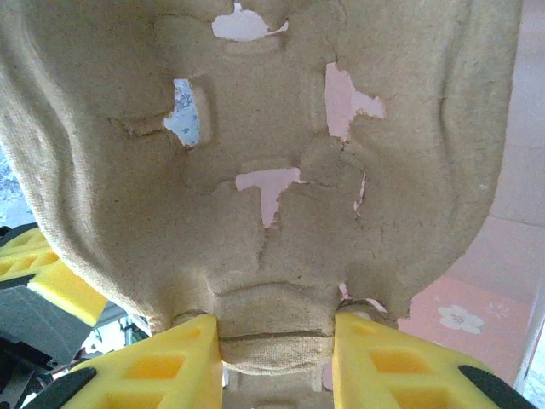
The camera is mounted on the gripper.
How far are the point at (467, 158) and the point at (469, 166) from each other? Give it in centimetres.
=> 0.2
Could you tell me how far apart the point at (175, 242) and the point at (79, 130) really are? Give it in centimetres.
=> 3.7
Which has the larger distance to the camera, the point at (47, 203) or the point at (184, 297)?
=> point at (184, 297)
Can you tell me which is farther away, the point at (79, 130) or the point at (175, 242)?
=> point at (175, 242)
